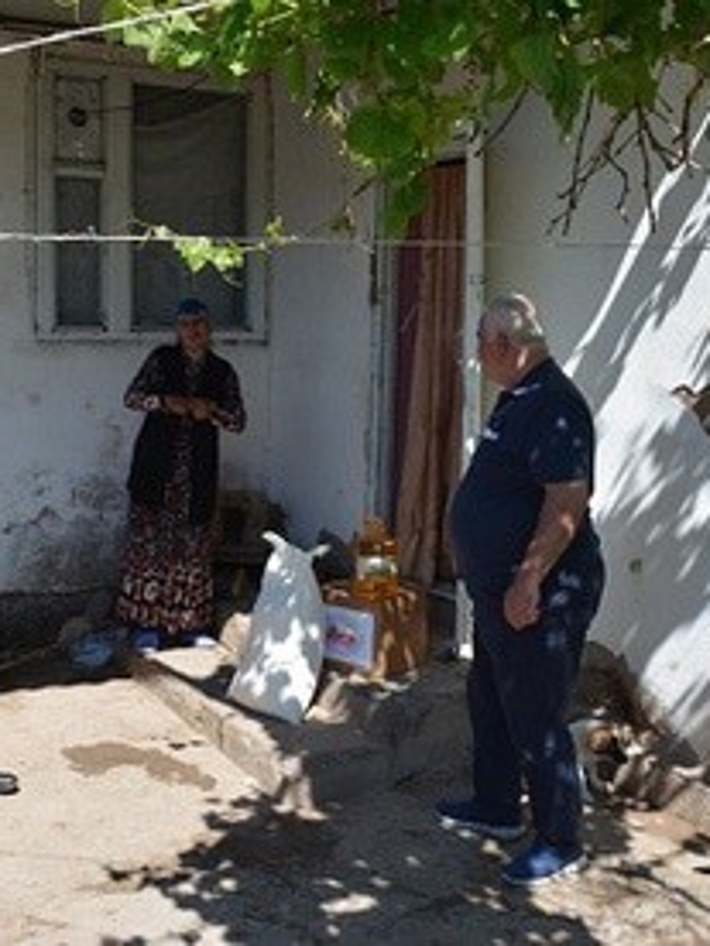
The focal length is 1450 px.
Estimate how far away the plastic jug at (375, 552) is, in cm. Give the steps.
Endpoints: (379, 517), (373, 596)
Real span ≈ 33.4 cm
Span in pixels = √((379 - 373)² + (596 - 517)²) = 79 px
Distance = focal length · real span / span in pixels = 1450 · 33.4 / 79 = 613.0 cm
